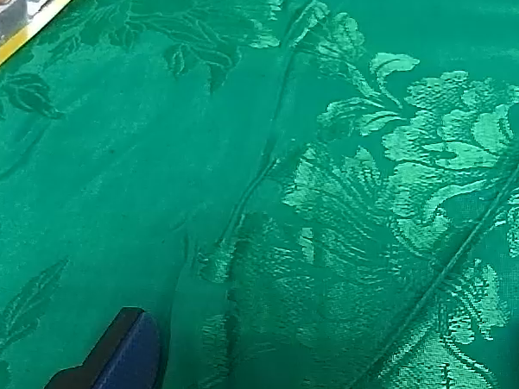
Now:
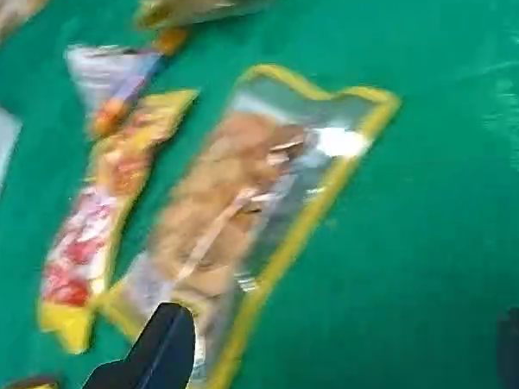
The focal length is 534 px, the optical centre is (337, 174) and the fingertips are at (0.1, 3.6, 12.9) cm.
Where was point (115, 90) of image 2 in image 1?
out of view
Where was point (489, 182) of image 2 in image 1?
[216, 50]
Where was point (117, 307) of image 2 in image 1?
out of view
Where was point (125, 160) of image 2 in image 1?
out of view
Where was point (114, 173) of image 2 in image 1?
out of view
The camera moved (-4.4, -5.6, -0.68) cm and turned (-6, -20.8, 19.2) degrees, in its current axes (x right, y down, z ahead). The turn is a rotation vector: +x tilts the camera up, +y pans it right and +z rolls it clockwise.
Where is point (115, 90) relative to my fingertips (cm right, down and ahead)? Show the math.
Match in image 1: out of view, so can't triangulate
Depth by eye: about 31.8 cm
Right of the camera: about -14.2 cm
Down from the camera: about -5.4 cm
From the fingertips = (right, down, depth) - fingertips = (-14.2, -5.4, 31.8) - (0.1, 3.6, 12.9) = (-14.3, -9.0, 18.9) cm
Between the fingers? no
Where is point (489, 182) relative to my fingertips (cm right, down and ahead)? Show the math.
Match in image 1: (216, 50)
Lens distortion: small
Without the rotation = (216, 50) rotated by (6, 20.8, -19.2) degrees = (365, 9)
Disparity in y = 9 - 182 = -173 px
Pixels from centre = 9 - 174 = -165 px
Depth = (focal length * move down - pixels from centre * move ahead) / disparity = (534 * (-5.6) - (-165) * (-0.68)) / (-173) = (-2990.4 - 112.2) / (-173) = -3102.6 / (-173) = 17.9 cm
Right of the camera = (x - centre x) * depth / focal length = (489 - 337) * 17.9 / 534 = 5.1 cm
Down from the camera = (y - centre y) * depth / focal length = (182 - 174) * 17.9 / 534 = 0.3 cm
From the fingertips = (right, down, depth) - fingertips = (5.1, 0.3, 17.9) - (0.1, 3.6, 12.9) = (5.0, -3.3, 5.0) cm
Between the fingers? no
